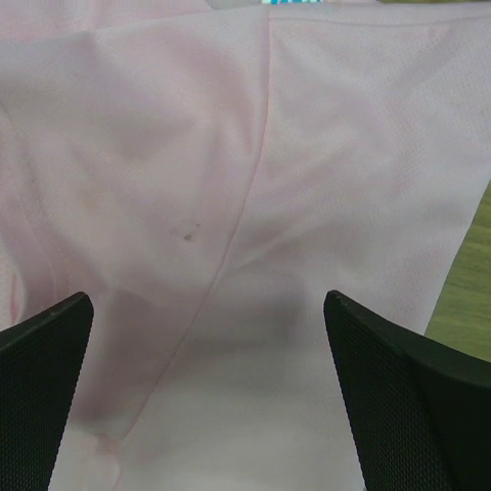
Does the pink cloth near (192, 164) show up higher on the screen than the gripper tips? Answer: Yes.
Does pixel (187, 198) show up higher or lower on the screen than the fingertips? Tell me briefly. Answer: Pixel (187, 198) is higher in the image.
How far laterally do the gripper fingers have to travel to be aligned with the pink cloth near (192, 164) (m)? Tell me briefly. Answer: For the pink cloth: 0.005 metres left.
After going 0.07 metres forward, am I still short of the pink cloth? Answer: No
